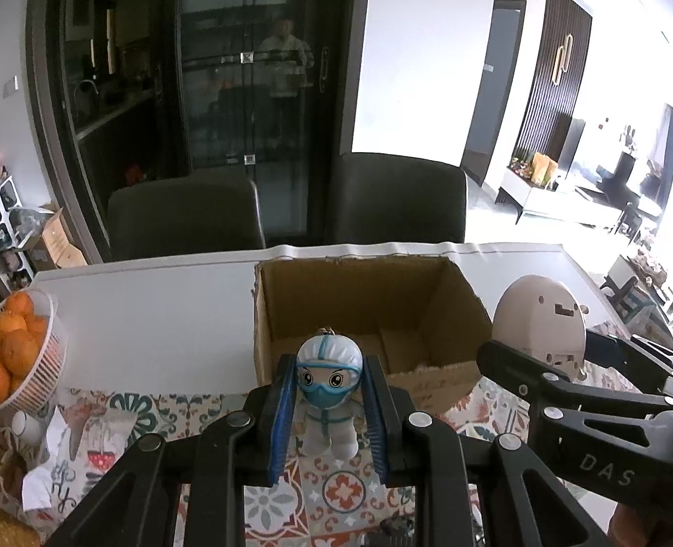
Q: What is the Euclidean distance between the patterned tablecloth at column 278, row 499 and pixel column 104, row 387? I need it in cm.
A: 29.8
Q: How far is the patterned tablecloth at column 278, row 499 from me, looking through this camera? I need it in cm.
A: 26.1
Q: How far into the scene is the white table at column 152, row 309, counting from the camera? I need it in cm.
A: 44.0
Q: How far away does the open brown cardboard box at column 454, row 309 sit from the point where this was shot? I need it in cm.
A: 34.9
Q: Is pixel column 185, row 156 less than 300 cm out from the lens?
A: Yes.
